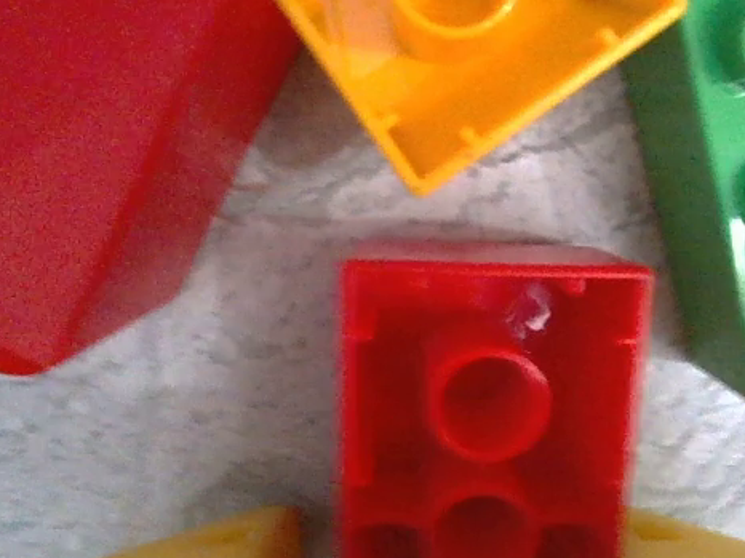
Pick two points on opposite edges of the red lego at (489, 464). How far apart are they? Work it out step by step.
Actual size ≈ 3.0 cm
Endpoints: (342, 464), (625, 464)
Apparent size = 625 − 342 = 283 px
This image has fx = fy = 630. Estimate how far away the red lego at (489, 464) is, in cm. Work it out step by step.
Distance from the camera = focal length × actual size / apparent size = 630 × 3.0 / 283 = 6.7 cm
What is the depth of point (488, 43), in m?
0.067
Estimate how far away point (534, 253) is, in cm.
7.4
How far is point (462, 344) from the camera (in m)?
0.065
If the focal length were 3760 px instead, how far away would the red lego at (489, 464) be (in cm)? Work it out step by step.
Distance from the camera = focal length × actual size / apparent size = 3760 × 3.0 / 283 = 39.9 cm
